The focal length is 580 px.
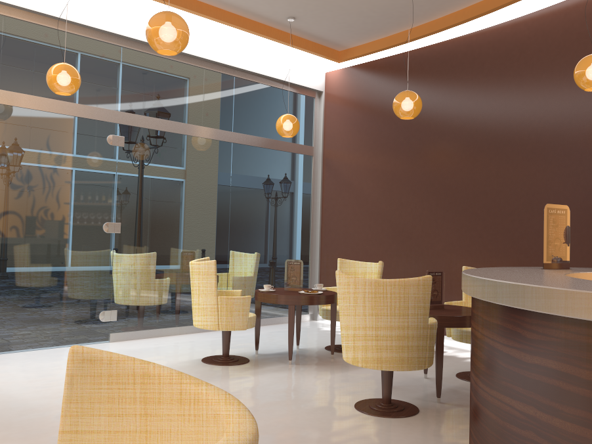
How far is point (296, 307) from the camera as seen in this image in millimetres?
6572

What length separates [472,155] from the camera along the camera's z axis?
22.8ft

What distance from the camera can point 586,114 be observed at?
5770 millimetres

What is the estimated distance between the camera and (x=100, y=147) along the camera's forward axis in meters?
6.53

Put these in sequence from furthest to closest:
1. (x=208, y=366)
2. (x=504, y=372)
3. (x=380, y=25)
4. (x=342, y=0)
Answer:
(x=380, y=25)
(x=342, y=0)
(x=208, y=366)
(x=504, y=372)

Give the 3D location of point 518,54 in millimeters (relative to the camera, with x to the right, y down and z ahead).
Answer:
(2494, -1883, 6507)

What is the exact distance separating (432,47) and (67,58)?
4447 millimetres

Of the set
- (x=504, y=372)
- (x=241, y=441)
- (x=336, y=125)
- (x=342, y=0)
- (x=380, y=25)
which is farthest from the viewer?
(x=336, y=125)

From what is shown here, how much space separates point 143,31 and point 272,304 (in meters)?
4.01

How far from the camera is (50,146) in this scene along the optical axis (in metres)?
6.15

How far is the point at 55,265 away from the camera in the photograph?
6.20 meters

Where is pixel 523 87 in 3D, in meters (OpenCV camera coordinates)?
(2.52, -1.49, 6.43)

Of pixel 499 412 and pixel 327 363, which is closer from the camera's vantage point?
pixel 499 412

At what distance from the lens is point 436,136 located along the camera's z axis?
7.40 metres

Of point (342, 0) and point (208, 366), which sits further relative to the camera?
point (342, 0)

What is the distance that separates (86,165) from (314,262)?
12.4 feet

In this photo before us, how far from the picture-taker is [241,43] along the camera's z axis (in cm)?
781

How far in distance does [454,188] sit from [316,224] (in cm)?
243

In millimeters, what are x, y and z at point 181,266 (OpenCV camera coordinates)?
(-1430, 560, 7274)

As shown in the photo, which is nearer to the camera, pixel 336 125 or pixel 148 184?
pixel 148 184

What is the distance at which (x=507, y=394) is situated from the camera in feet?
8.05

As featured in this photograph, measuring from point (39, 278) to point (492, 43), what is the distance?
571 centimetres

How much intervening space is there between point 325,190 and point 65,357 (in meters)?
4.49
